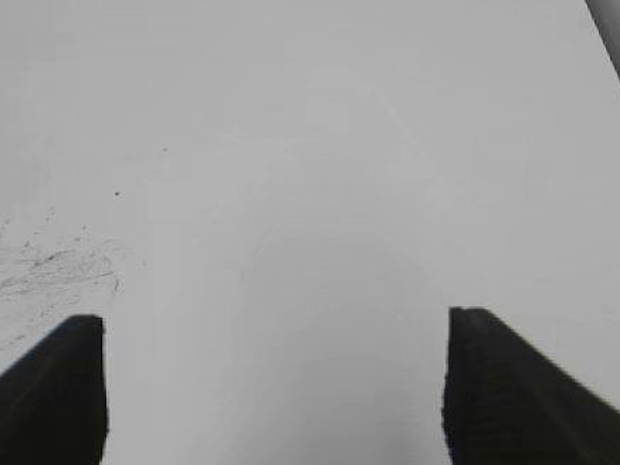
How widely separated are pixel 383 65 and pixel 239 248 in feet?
0.63

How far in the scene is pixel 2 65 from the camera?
0.50m

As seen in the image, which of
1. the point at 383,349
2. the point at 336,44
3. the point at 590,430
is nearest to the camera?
the point at 590,430

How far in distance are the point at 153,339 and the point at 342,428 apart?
11.2cm

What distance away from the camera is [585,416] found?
0.283 feet

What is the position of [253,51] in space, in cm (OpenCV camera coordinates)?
(-4.3, -13.6, 51.9)

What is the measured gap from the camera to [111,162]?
0.45m

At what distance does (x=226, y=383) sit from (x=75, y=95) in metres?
0.24

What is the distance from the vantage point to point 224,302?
0.40 meters

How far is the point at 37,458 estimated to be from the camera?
0.09 m

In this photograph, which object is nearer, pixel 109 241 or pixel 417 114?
pixel 109 241

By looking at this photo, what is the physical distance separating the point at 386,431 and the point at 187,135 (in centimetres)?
23.3

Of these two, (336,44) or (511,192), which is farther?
(336,44)

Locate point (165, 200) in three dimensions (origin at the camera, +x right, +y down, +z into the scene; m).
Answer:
(-0.091, -0.020, 0.435)

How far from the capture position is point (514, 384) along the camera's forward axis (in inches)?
3.68

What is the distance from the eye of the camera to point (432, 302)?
0.40 m

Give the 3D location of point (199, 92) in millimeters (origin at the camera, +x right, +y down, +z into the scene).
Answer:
(-79, -99, 491)

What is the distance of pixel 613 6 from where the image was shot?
0.58 meters

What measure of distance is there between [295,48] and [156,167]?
0.15 meters

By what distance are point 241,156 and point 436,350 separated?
17.8 centimetres

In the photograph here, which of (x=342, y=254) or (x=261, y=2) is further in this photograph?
(x=261, y=2)

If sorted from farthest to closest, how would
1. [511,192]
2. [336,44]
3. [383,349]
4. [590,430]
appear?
[336,44]
[511,192]
[383,349]
[590,430]

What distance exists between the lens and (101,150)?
45.6 centimetres
